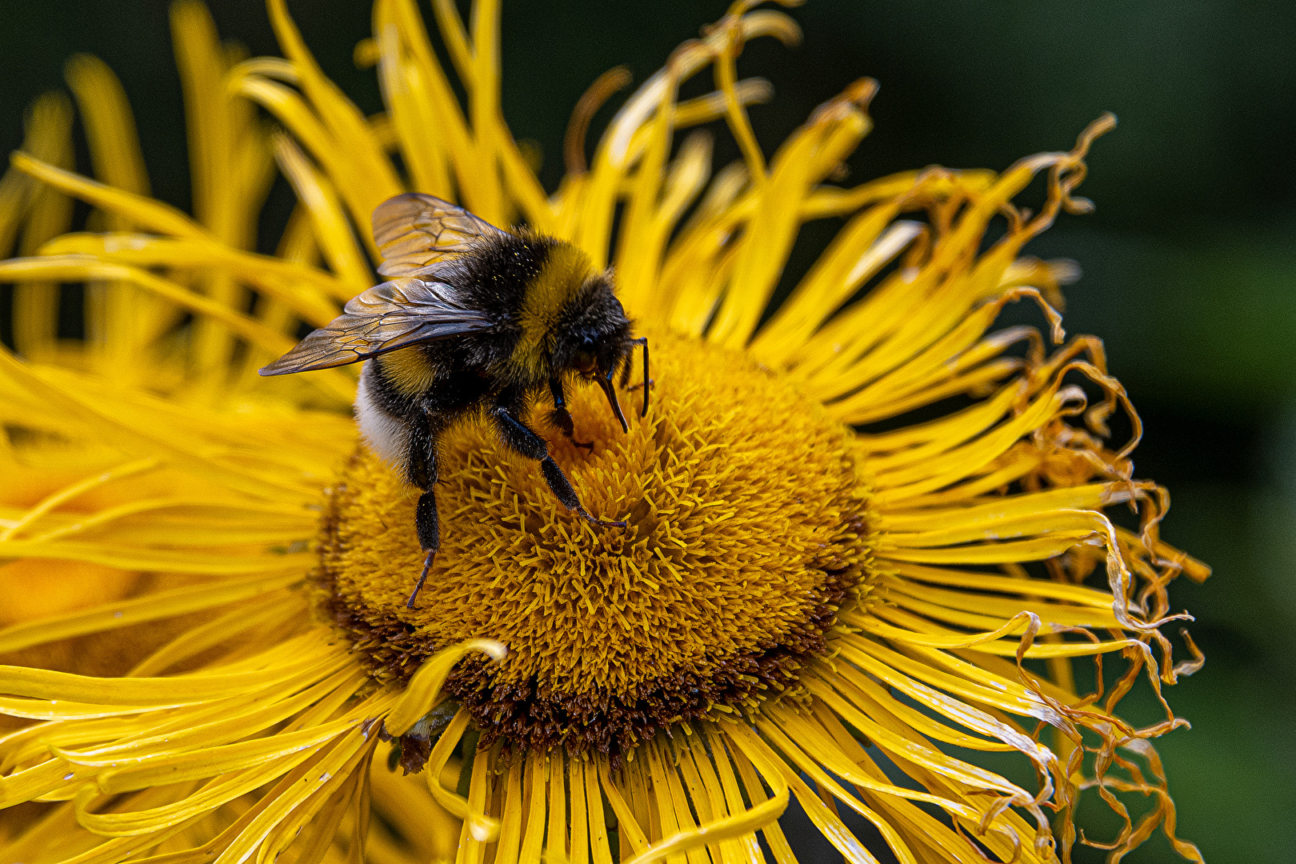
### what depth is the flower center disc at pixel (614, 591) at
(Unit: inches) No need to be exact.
4 inches

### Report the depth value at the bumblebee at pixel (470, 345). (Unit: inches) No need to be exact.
4 inches

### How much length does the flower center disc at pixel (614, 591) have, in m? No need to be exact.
0.03 metres

